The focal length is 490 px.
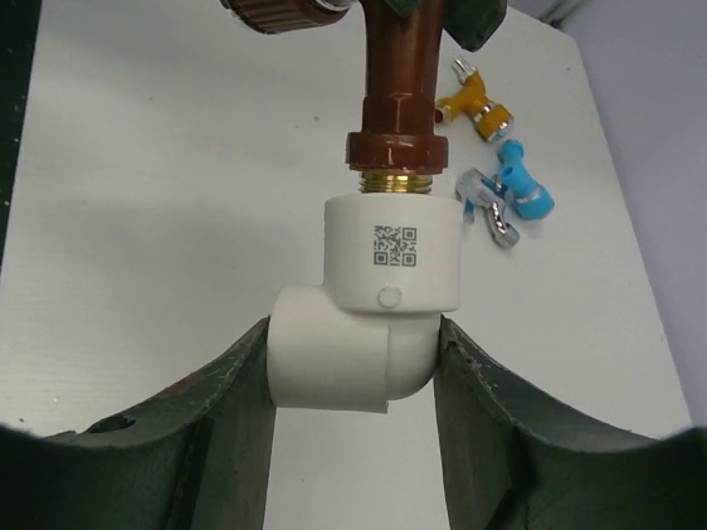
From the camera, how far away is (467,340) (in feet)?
0.41

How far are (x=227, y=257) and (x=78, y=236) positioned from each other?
9.7 centimetres

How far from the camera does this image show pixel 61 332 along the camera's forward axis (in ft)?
0.99

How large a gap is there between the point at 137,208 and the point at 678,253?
0.64 meters

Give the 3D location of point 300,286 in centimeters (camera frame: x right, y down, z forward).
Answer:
(-1.4, 0.6, 13.3)

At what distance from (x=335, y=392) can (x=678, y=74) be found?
0.74 metres

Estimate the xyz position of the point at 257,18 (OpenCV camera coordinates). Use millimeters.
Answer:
(-29, -74, 147)

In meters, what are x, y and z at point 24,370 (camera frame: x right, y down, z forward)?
(-0.189, 0.061, 0.287)

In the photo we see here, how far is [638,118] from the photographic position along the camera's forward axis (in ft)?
2.25

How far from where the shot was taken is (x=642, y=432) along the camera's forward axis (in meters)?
0.53

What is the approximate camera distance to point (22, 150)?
0.33 m

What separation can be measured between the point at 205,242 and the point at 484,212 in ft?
0.98

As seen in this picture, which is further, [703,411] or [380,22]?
[703,411]

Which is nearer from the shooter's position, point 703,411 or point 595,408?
point 595,408

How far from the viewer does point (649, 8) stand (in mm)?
681

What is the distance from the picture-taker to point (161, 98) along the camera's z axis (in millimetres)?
389

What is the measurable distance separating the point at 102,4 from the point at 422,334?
0.41m

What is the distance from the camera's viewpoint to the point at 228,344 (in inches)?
13.70

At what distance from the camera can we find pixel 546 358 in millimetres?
497

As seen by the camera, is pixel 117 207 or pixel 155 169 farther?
pixel 155 169

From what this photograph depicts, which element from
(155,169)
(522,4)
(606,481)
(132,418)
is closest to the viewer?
(606,481)

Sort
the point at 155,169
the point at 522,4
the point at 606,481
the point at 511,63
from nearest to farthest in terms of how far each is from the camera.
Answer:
the point at 606,481 < the point at 155,169 < the point at 511,63 < the point at 522,4

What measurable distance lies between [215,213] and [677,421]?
0.57m
